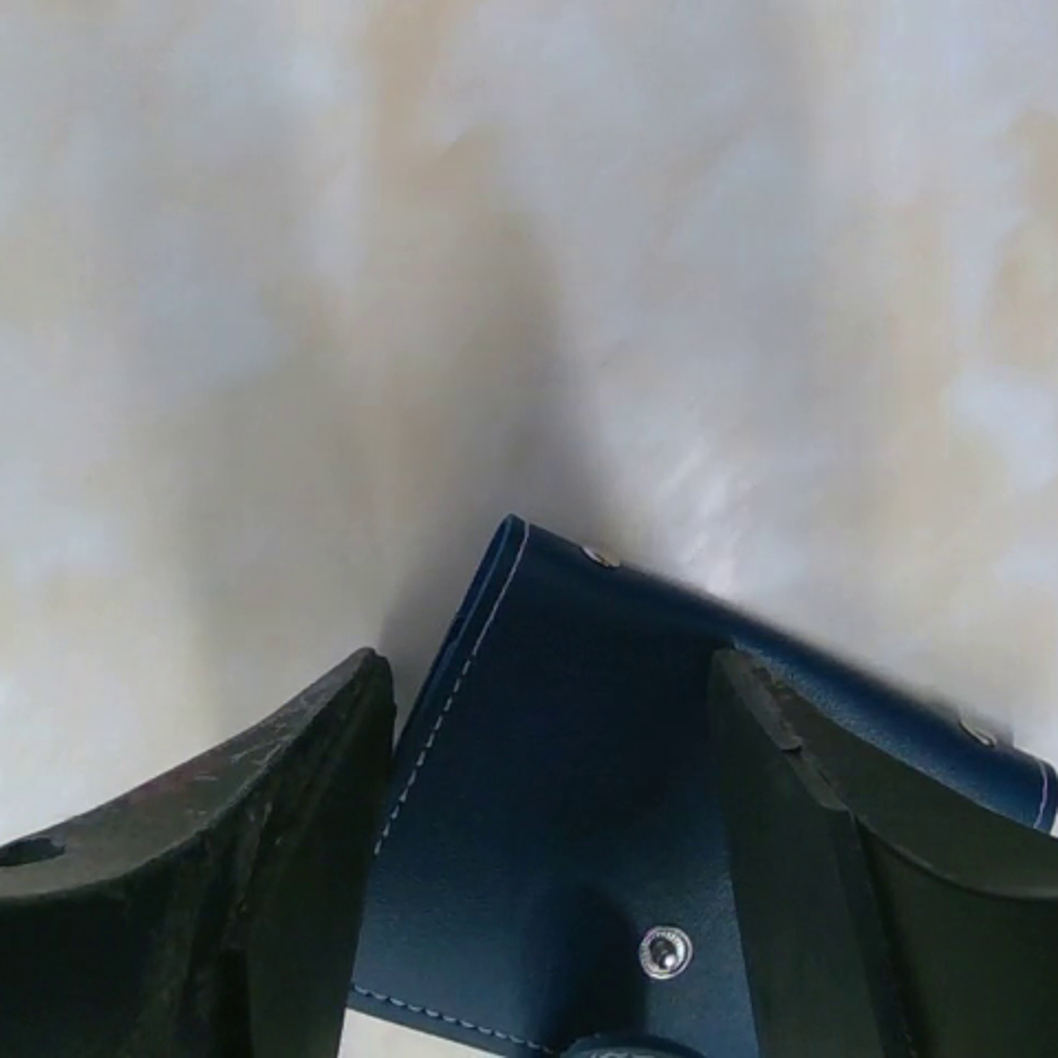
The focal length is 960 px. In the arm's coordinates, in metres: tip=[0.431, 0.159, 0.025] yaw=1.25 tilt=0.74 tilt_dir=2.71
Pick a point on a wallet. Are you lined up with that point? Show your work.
Wallet: pixel (549, 937)
Where the gripper would land if lowered straight down: (554, 666)
Offset right in the image ≈ -0.001 m
Offset up in the image ≈ -0.041 m
Image right, in the arm's axes = (cos(yaw), sin(yaw)) = (cos(1.25), sin(1.25)) = (0.315, 0.949)
Image up, in the arm's axes = (-sin(yaw), cos(yaw)) = (-0.949, 0.315)
Move = offset right × image right + offset up × image up = -0.001 × (0.315, 0.949) + (-0.041) × (-0.949, 0.315) = (0.039, -0.014) m
New position = tip + move = (0.431, 0.159) + (0.039, -0.014) = (0.470, 0.145) m
Distance to move = √(0.039² + (-0.014)²) = 0.041 m
Lined up (within 0.02 m)? 0.041 ≥ 0.02, so no
